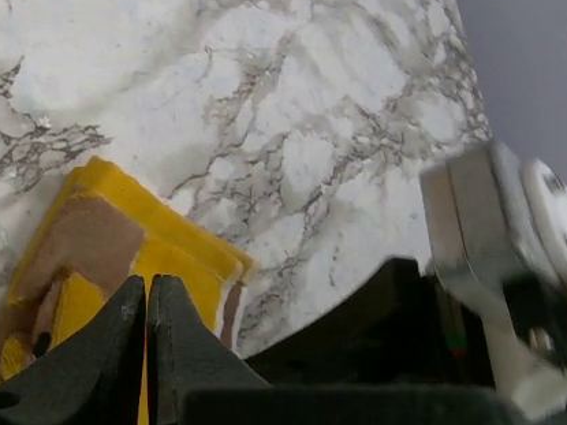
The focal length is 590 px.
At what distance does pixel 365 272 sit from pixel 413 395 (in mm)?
436

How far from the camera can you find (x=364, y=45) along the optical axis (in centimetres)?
52.6

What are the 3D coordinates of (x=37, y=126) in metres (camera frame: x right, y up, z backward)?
(-0.113, 0.040, -0.258)

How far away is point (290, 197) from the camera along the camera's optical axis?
405 millimetres

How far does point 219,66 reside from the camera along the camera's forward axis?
368 mm

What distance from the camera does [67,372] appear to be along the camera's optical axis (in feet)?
0.263

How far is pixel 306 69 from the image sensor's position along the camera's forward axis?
17.66 inches

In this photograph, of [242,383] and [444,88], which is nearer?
[242,383]

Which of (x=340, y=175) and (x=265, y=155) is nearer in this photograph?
(x=265, y=155)

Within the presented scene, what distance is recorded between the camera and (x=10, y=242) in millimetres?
238

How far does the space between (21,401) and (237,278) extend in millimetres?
266

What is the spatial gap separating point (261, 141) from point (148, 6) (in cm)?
11.2

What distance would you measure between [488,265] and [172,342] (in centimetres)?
8.9

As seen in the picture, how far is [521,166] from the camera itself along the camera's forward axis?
16.7 cm

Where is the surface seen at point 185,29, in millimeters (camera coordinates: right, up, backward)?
(-59, 109, -349)

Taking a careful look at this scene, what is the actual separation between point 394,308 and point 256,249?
166mm

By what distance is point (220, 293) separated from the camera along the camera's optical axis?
31.9 cm

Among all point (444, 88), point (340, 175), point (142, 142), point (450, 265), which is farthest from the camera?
point (444, 88)

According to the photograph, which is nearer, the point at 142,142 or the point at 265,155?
the point at 142,142

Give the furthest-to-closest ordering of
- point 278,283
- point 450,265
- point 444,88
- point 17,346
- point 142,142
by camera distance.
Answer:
1. point 444,88
2. point 278,283
3. point 142,142
4. point 17,346
5. point 450,265

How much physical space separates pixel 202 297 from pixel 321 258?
0.136 m

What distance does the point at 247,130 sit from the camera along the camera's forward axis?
381mm

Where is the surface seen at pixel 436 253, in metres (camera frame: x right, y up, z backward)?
(0.039, -0.011, -0.163)
